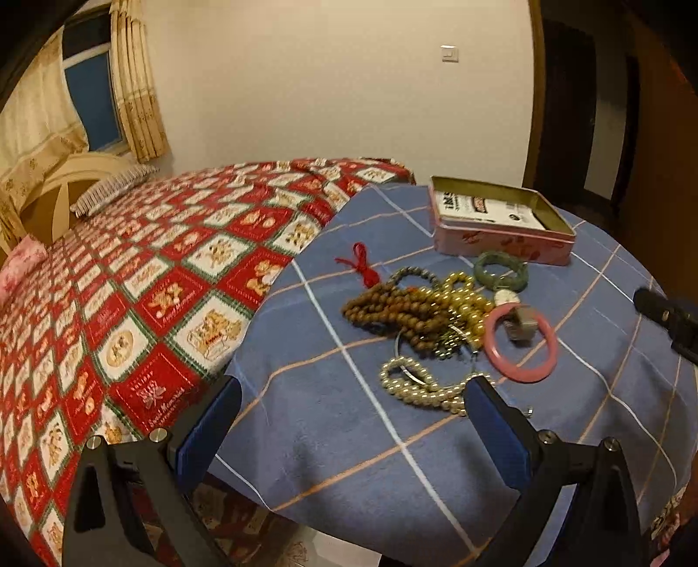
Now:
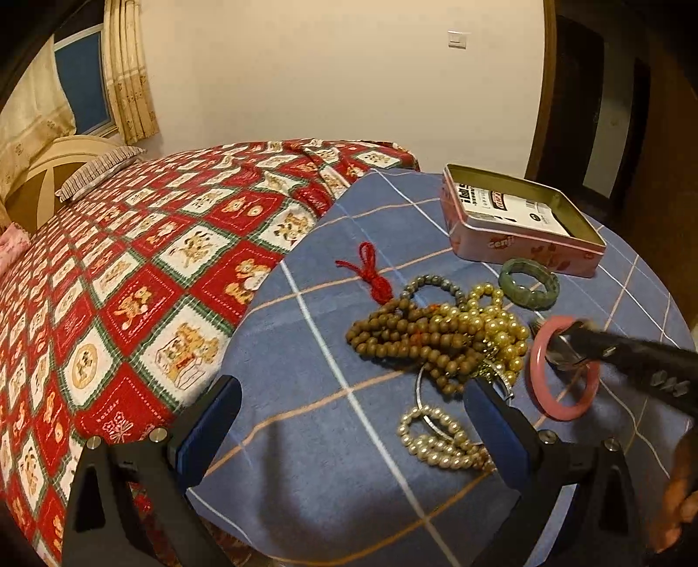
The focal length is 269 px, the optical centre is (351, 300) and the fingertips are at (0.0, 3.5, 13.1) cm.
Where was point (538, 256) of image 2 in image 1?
[508, 248]
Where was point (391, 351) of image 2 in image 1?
[375, 318]
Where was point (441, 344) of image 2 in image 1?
[412, 310]
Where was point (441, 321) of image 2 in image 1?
[413, 295]
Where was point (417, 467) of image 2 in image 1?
[395, 404]
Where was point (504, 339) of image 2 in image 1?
[467, 309]
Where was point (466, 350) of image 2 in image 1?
[434, 316]
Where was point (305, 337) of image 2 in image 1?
[310, 312]
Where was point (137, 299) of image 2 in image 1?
[170, 294]
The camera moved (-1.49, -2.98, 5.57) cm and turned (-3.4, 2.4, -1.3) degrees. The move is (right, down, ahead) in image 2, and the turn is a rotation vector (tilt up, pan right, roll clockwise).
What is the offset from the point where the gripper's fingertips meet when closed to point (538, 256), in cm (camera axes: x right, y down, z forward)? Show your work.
Same point in image 1: (508, 248)
Lens distortion: too large to triangulate
Depth ≈ 23.0 cm
Right of the camera ≈ 19.6 cm
Down from the camera ≈ -4.7 cm
Offset = (right, down, depth) − fingertips = (19.6, -4.7, 23.0) − (0.0, 3.5, 13.1) = (19.6, -8.2, 9.9) cm
Would closing now pinch that exact spot? no
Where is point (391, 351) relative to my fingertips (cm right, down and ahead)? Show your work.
Same point in image 1: (375, 318)
Lens distortion: small
Without the rotation = (375, 318) rotated by (3.4, -2.4, 1.3) degrees = (363, 302)
Disparity in y = 302 − 351 = -49 px
Pixels from centre = 302 − 300 = 2 px
Depth = (focal length × move down − pixels from centre × move ahead) ÷ disparity = (269 × (-2.98) − 2 × 5.57) ÷ (-49) = (-801.62 − 11.14) ÷ (-49) = -812.76 ÷ (-49) = 16.6 cm
Right of the camera = (x − centre x) × depth ÷ focal length = (391 − 351) × 16.6 ÷ 269 = 2.5 cm
Down from the camera = (y − centre y) × depth ÷ focal length = (351 − 300) × 16.6 ÷ 269 = 3.1 cm
Offset = (right, down, depth) − fingertips = (2.5, 3.1, 16.6) − (0.0, 3.5, 13.1) = (2.5, -0.4, 3.5) cm
Would closing now pinch that exact spot? no
